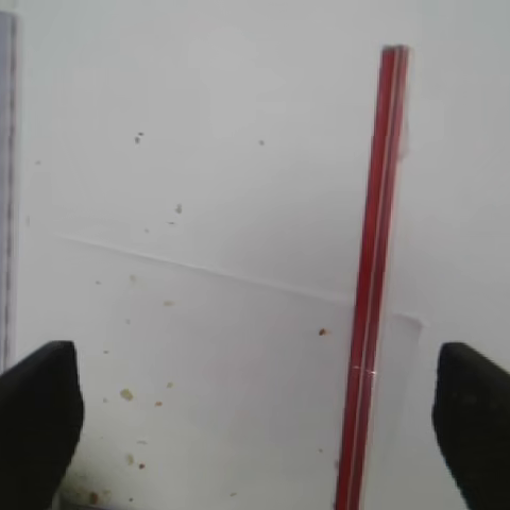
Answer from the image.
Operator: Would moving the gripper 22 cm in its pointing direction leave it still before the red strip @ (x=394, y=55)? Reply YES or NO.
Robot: NO
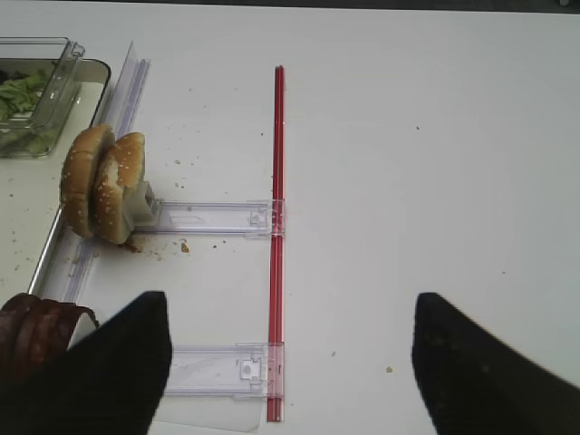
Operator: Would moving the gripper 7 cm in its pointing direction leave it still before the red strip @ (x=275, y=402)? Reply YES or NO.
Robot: YES
